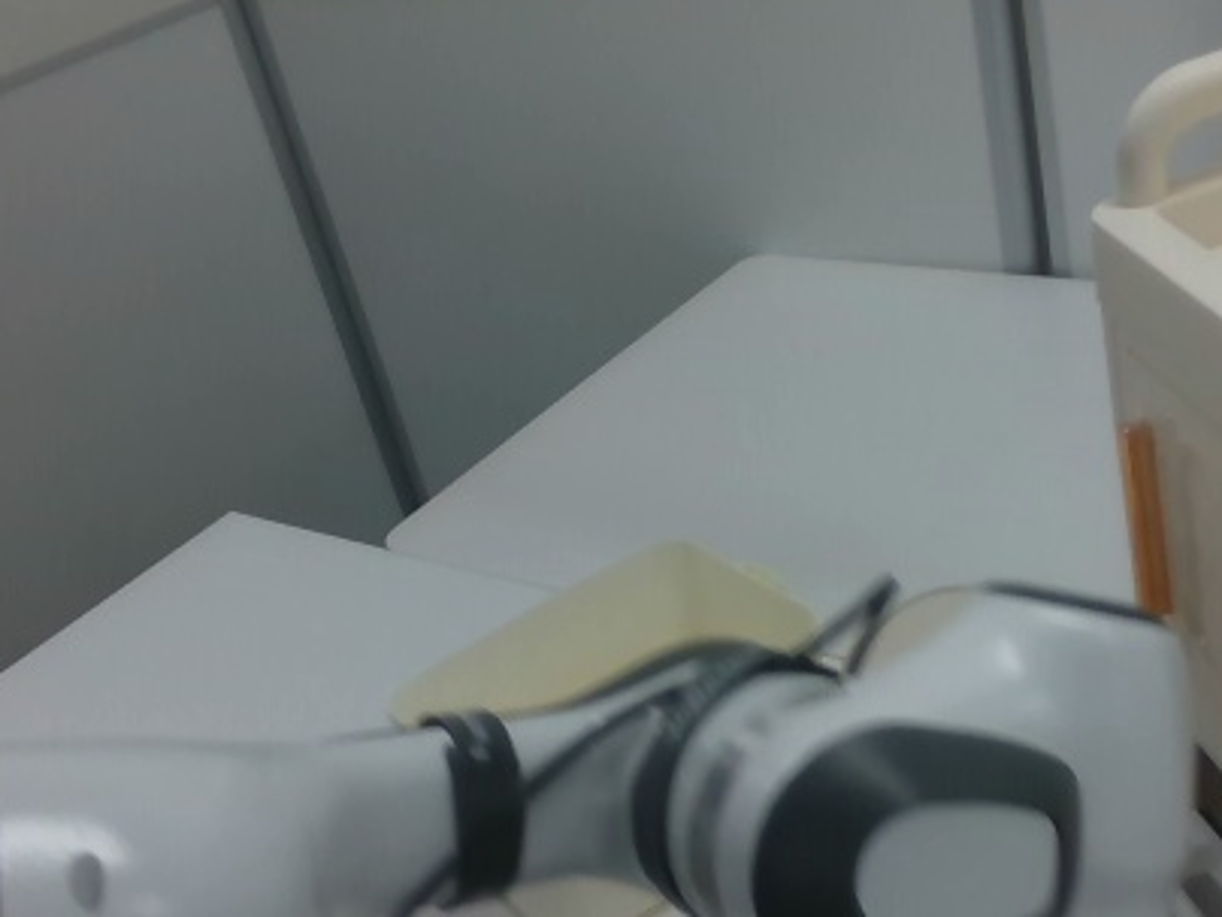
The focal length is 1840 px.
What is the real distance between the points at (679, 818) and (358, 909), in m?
0.106
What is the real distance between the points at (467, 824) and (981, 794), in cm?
17.4
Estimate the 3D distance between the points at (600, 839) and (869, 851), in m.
0.132
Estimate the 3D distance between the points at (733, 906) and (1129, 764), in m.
0.138
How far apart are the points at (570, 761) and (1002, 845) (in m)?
0.158
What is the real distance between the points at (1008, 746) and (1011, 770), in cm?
1.0
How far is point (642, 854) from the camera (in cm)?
63.0
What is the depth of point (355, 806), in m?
0.576
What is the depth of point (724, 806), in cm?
57.2
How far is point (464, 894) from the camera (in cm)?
62.2
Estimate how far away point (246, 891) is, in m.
0.471
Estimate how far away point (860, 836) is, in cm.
54.4
